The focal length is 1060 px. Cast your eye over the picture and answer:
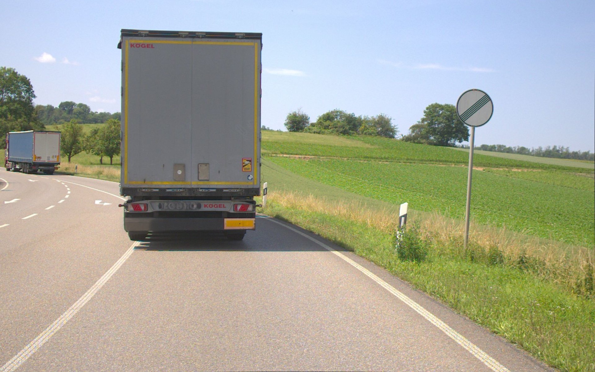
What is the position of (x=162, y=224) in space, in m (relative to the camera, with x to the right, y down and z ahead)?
(-2.36, 0.75, 18.84)

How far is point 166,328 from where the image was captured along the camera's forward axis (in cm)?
1009

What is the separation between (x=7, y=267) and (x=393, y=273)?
5757 millimetres

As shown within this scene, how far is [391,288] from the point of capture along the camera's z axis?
45.1ft

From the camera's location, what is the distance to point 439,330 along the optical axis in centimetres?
1018

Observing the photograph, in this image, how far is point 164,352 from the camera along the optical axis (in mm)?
8838

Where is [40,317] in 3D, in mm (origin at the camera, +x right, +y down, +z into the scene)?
(-2573, 1354, 10691)

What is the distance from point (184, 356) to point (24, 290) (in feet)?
16.4

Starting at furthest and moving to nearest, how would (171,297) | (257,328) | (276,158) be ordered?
(276,158) > (171,297) > (257,328)

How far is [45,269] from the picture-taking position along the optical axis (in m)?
15.5

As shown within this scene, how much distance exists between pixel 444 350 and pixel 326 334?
133 centimetres

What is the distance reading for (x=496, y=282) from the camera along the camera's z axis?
13496 millimetres

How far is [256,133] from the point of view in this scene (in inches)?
743

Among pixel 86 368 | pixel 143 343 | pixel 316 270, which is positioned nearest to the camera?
pixel 86 368

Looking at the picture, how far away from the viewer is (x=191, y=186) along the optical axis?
18731mm

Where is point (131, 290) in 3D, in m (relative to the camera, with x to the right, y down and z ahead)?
(-2.05, 1.34, 13.28)

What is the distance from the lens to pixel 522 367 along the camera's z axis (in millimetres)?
8331

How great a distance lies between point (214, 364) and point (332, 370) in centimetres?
92

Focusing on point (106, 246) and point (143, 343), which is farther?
point (106, 246)

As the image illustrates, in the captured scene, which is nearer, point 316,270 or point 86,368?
point 86,368

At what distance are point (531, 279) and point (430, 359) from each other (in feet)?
19.3

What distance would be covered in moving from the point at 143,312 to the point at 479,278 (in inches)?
187
